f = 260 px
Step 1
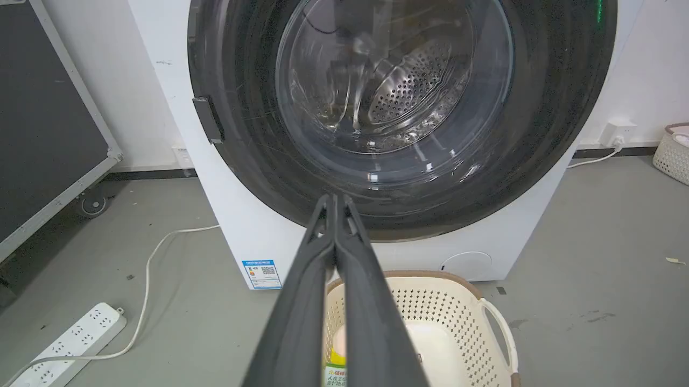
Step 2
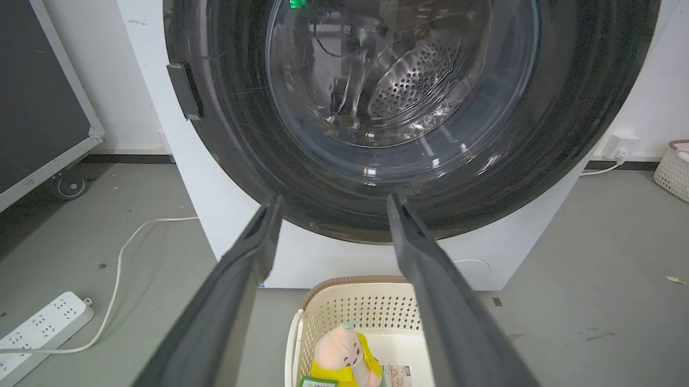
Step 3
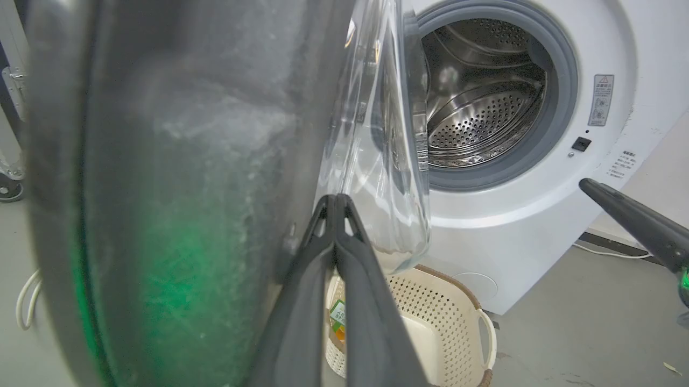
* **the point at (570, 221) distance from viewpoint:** 471 mm
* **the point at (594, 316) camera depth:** 718 mm
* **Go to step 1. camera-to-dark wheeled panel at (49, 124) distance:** 720 mm
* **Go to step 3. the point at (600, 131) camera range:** 402 mm
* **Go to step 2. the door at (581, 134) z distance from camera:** 287 mm
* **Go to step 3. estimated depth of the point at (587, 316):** 716 mm
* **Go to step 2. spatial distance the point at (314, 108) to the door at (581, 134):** 324 mm
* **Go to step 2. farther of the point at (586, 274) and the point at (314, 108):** the point at (586, 274)
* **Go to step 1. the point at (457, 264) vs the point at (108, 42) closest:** the point at (457, 264)
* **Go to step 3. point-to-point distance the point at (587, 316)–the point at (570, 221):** 489 mm
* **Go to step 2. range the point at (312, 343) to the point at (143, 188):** 862 mm
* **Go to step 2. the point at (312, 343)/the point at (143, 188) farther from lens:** the point at (143, 188)
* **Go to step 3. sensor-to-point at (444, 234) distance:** 566 mm
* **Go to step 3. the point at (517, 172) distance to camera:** 475 mm
